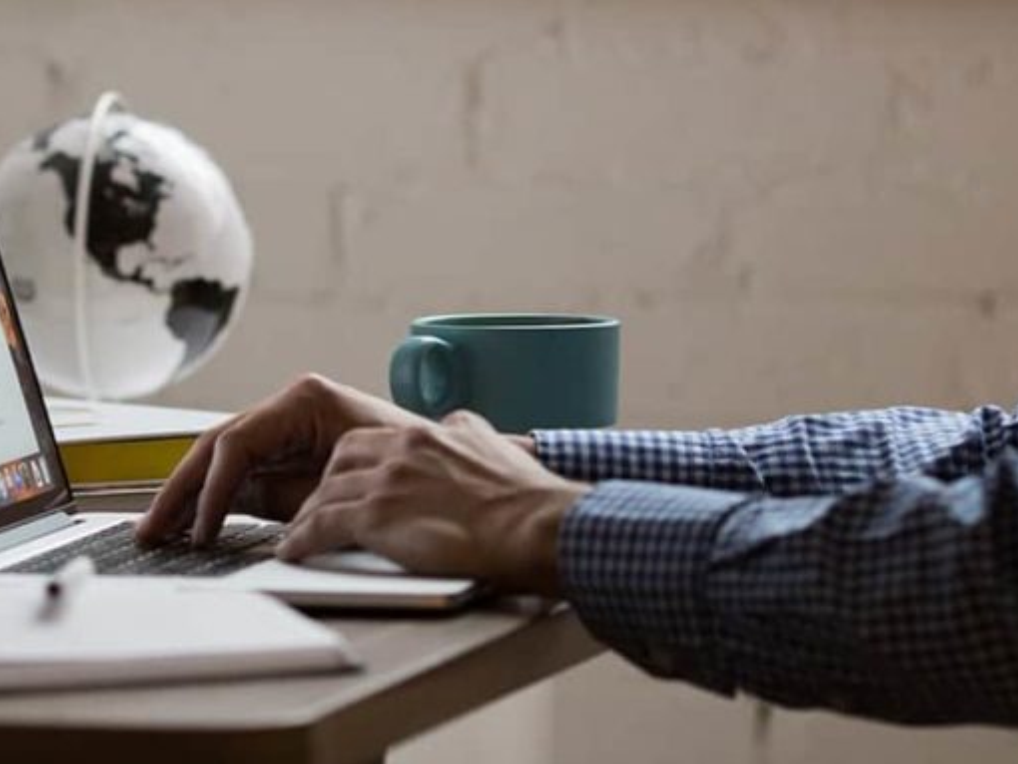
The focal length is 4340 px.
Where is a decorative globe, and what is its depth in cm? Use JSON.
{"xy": [124, 254], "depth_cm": 244.9}
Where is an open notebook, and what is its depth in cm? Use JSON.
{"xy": [36, 635], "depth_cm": 162.4}
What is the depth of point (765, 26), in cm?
278.9
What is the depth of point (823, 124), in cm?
278.7
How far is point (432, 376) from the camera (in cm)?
211.2
